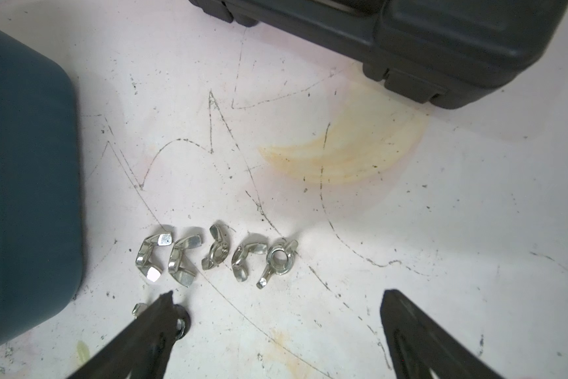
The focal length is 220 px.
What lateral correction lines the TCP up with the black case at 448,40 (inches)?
Just about 3.0 in to the right.
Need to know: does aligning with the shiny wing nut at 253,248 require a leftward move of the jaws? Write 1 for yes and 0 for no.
1
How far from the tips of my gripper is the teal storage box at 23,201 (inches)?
The teal storage box at 23,201 is 7.5 in away.
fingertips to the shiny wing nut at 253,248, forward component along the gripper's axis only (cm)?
6.3 cm in the pointing direction.
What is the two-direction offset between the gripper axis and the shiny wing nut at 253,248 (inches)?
Move the gripper 0.8 in to the left and 1.2 in down.
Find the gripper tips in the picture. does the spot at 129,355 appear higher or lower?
In the picture, the spot at 129,355 appears lower than the gripper tips.
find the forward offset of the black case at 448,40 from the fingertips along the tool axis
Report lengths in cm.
The black case at 448,40: 5.5 cm.
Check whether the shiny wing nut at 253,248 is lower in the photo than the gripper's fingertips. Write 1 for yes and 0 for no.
0.
